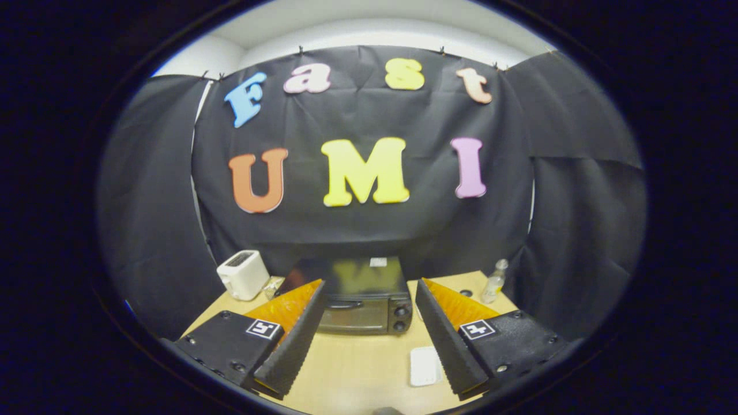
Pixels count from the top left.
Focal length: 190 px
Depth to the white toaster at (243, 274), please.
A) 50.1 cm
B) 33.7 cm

A

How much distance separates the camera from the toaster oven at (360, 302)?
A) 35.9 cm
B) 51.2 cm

A

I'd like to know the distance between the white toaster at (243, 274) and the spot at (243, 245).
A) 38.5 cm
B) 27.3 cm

B

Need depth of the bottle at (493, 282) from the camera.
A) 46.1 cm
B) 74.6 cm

A

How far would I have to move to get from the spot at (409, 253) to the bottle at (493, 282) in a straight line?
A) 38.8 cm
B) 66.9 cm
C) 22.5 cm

A

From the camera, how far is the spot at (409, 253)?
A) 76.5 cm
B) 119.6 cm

A

